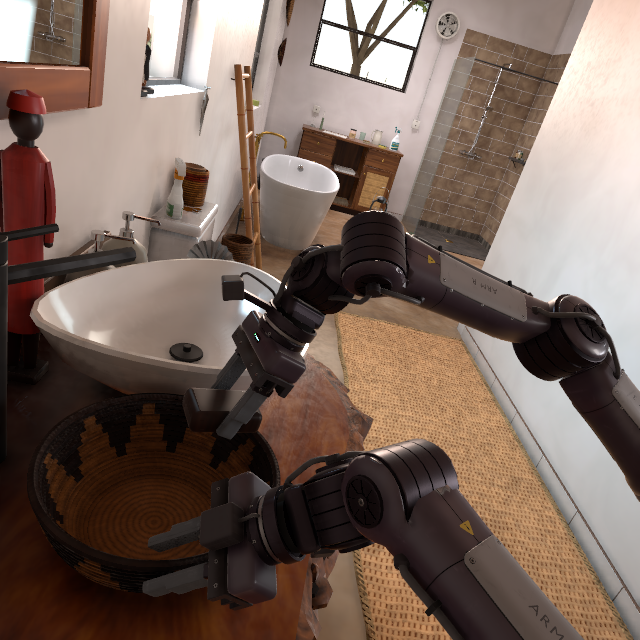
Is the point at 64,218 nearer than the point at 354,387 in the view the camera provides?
Yes

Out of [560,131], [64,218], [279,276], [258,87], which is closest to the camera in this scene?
[64,218]

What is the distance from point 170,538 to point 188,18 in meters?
2.198

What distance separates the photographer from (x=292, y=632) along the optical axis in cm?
61.2

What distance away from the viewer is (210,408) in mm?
617

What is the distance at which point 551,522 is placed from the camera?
2.156 meters

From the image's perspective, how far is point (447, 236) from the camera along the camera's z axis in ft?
22.072

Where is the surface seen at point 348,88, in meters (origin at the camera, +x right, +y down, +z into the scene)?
(0.343, -2.783, 6.187)

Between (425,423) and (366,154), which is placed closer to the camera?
(425,423)

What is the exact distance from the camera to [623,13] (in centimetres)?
265.8

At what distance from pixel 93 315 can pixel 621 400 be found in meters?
0.869

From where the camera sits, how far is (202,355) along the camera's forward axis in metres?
1.044

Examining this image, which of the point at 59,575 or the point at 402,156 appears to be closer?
the point at 59,575

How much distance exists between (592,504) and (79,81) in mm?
2247

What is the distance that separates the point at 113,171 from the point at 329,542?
1.184m

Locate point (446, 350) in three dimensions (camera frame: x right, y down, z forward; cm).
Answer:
(84.9, 20.5, 345.4)

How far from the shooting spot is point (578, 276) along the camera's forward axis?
2521 mm

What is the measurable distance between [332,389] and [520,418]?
194.5 centimetres

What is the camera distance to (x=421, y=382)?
2.956 meters

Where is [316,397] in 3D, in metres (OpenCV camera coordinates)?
(-0.007, 0.162, 1.076)

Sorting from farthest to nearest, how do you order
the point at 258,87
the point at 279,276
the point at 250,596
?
the point at 258,87, the point at 279,276, the point at 250,596

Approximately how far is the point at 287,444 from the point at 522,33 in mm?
6616

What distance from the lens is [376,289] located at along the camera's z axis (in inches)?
21.00
